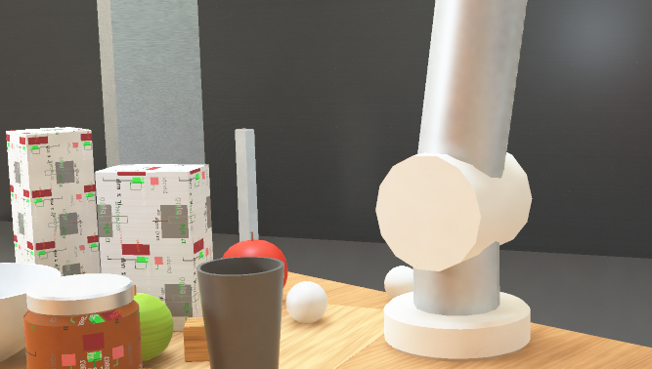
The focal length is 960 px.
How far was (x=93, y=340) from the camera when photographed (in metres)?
0.698

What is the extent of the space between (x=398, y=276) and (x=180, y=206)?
9.98 inches

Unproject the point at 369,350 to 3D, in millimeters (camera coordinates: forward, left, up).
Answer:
(888, -41, -155)

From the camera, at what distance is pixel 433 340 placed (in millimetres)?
849

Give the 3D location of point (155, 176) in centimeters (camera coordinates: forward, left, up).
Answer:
(95.1, 16.8, 0.8)

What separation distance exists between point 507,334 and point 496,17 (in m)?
0.281

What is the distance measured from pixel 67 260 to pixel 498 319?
0.460m

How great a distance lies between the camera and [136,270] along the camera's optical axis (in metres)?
0.970

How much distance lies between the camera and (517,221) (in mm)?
896

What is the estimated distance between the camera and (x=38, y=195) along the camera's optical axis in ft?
3.263

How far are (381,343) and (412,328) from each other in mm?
61

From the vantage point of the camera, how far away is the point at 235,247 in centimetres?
105.7

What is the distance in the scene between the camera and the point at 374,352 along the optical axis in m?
0.882

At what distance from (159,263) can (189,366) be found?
14.0cm

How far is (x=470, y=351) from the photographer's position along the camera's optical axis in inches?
33.22

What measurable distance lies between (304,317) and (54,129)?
34.2 centimetres

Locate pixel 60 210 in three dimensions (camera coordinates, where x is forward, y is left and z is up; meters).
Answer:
(1.009, 0.278, -0.027)

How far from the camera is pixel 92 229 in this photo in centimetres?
103.0
